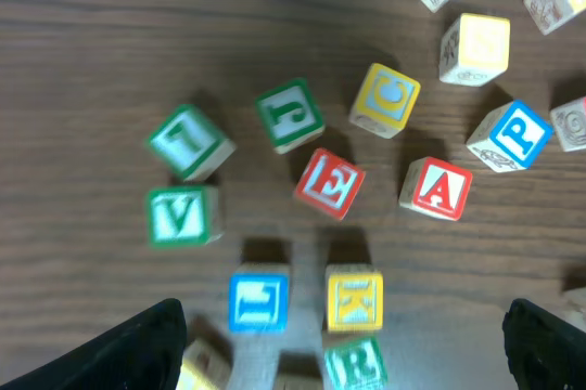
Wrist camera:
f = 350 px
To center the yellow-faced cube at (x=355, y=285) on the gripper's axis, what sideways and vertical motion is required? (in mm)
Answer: right: 8 mm, down: 56 mm
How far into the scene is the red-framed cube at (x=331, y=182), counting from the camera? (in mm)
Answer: 191 mm
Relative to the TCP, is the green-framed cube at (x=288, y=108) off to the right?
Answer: no
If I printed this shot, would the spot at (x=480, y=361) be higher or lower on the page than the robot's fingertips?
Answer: lower
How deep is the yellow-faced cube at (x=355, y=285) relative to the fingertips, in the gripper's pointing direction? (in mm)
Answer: 80 mm
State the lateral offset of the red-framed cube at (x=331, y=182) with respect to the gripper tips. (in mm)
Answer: left: 5 mm
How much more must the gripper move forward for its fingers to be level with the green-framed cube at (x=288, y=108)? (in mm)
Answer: 119 mm
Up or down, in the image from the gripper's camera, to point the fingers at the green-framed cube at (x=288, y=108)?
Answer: up
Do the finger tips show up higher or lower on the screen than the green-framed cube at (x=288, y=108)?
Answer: lower
